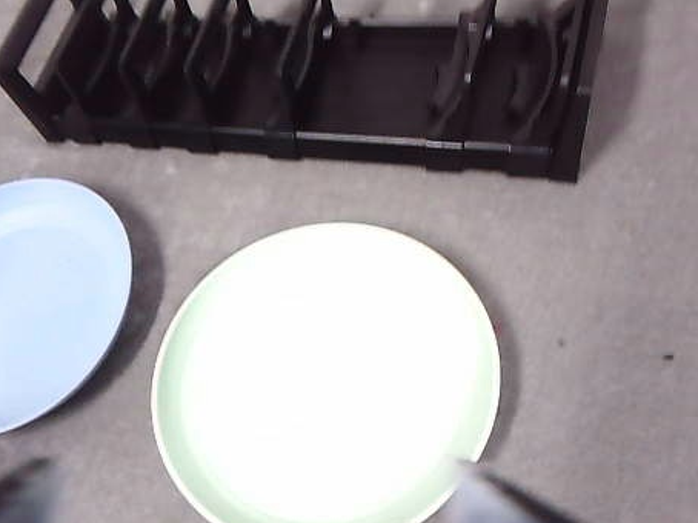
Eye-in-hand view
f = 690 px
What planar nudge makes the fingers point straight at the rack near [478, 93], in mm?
140 mm right, 59 mm up
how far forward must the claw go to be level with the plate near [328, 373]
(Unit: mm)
roughly 267 mm
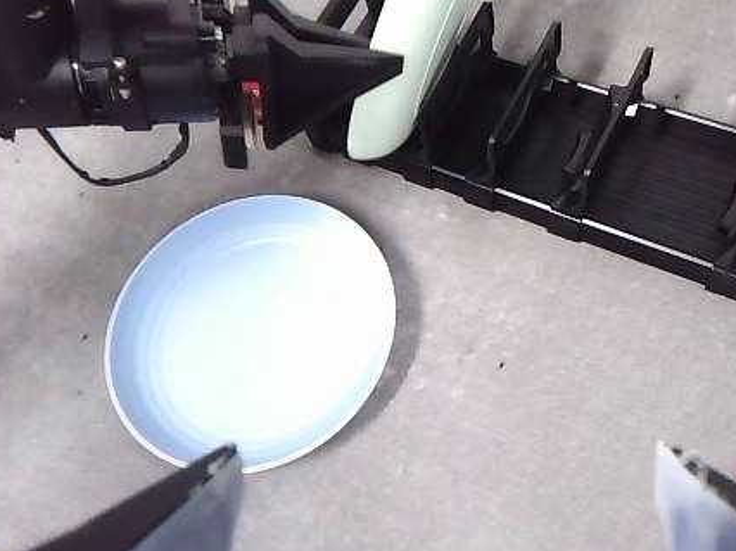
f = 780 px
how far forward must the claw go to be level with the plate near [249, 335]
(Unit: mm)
roughly 385 mm
